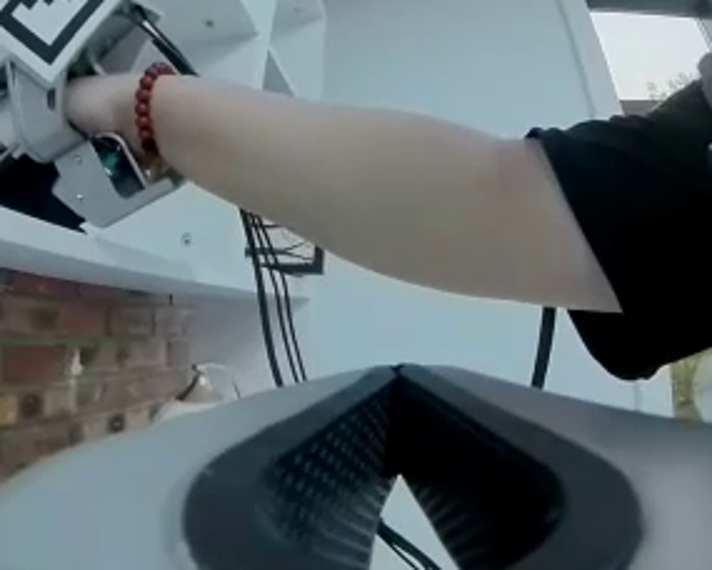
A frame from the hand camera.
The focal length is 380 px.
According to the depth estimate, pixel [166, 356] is 74.0cm from the camera.
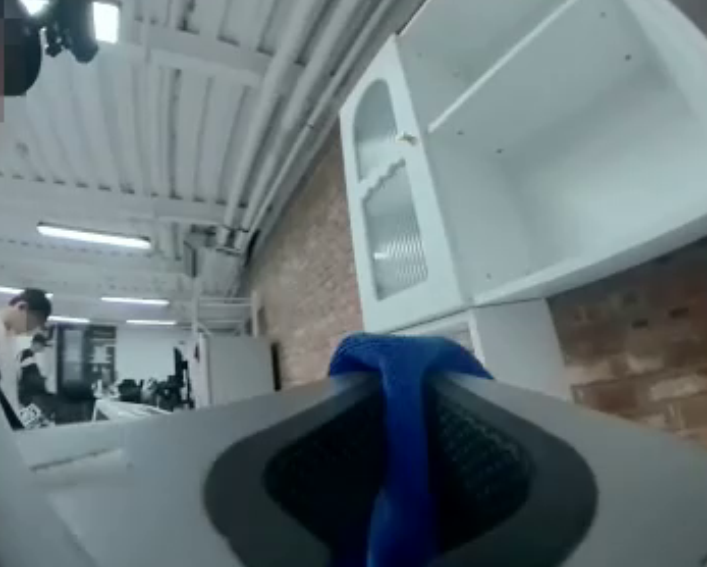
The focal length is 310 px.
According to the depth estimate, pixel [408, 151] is 53.4cm from the camera.
